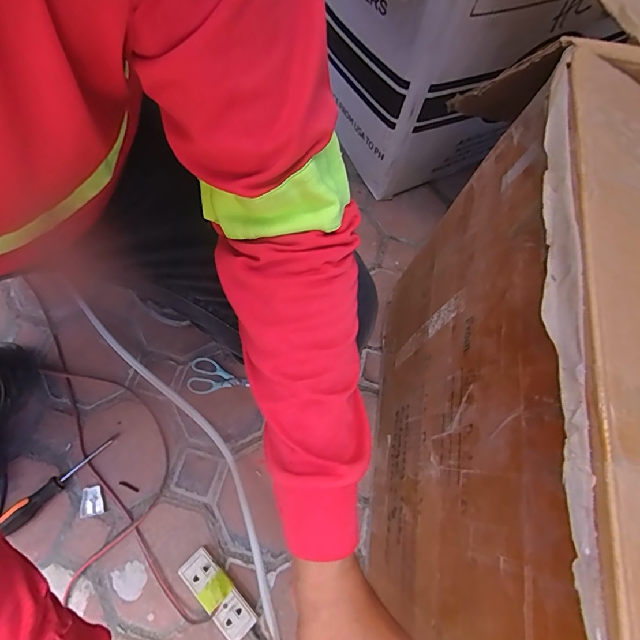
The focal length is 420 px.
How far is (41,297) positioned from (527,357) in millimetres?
713

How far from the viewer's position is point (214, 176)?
0.765ft

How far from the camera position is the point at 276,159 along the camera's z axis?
223mm

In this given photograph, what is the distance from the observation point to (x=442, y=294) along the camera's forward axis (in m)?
0.460

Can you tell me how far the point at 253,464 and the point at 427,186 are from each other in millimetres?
643

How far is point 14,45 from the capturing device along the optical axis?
0.146 m

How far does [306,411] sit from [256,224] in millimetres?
125

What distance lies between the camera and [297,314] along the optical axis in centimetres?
26.7

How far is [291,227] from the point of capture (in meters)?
0.263

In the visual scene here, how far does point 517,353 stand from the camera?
29.6 cm

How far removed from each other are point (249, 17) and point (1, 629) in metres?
0.344

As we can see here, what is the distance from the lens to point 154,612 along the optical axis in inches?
21.87

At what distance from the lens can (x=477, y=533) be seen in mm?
301

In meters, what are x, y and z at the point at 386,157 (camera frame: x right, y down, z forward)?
(0.114, -0.285, 0.729)

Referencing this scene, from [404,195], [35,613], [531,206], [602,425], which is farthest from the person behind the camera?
[404,195]

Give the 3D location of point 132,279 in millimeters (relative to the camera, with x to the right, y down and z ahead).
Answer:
(-184, -40, 398)

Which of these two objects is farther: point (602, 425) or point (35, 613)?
point (35, 613)

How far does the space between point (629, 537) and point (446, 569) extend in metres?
0.161

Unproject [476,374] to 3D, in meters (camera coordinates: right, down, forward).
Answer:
(0.126, 0.044, 0.348)

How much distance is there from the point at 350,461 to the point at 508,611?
0.406ft

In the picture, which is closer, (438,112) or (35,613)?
(35,613)

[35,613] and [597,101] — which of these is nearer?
[35,613]

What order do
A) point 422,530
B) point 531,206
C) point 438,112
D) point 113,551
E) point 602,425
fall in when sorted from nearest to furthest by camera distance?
point 602,425 < point 531,206 < point 422,530 < point 113,551 < point 438,112
